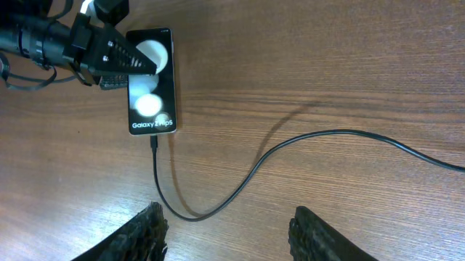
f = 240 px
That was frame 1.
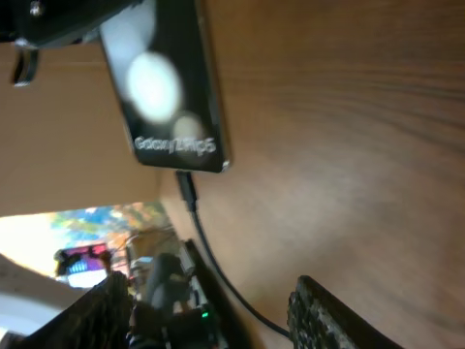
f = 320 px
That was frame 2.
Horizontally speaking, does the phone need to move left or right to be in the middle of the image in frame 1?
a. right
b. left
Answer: a
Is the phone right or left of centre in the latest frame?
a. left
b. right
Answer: a
